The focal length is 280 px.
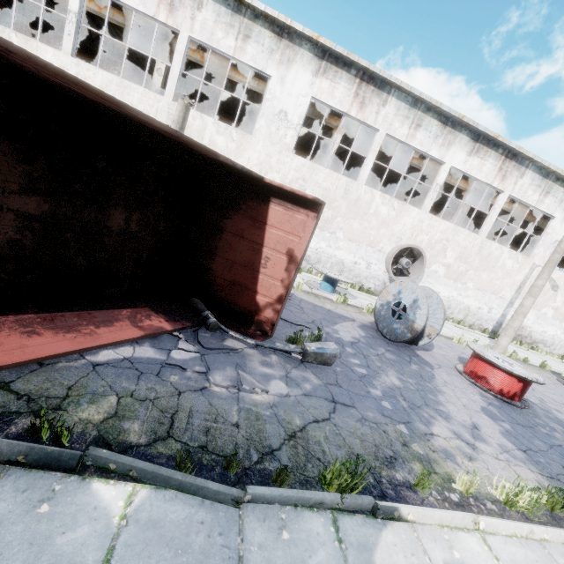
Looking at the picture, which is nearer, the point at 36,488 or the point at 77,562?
the point at 77,562

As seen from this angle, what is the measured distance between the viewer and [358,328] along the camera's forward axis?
9.53 meters

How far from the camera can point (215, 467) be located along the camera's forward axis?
9.78 feet

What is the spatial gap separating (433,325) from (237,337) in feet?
22.3

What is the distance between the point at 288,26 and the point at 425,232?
11.8 metres

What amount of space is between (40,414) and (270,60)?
1491cm

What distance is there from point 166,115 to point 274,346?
1226cm

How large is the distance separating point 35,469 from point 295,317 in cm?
631

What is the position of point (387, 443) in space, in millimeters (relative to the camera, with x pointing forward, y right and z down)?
(4375, 1634, 2509)

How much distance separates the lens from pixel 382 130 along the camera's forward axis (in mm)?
13969

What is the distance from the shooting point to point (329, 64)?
12844 mm

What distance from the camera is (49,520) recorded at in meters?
2.11

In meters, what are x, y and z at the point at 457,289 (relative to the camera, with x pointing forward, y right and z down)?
(17.22, 10.73, 0.46)

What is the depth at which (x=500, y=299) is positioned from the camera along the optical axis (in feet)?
58.5

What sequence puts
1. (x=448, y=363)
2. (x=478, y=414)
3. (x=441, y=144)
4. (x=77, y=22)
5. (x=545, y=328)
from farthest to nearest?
(x=545, y=328) > (x=441, y=144) > (x=77, y=22) > (x=448, y=363) > (x=478, y=414)

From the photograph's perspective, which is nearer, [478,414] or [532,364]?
[478,414]

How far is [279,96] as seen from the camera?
42.5ft

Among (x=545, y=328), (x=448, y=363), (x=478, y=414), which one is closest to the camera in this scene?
(x=478, y=414)

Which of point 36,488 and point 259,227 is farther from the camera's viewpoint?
point 259,227

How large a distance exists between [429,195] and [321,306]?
9947 mm

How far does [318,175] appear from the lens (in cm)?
1420

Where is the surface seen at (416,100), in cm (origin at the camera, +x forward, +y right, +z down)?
(1377, 656, -888)

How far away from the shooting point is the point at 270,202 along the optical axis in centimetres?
558
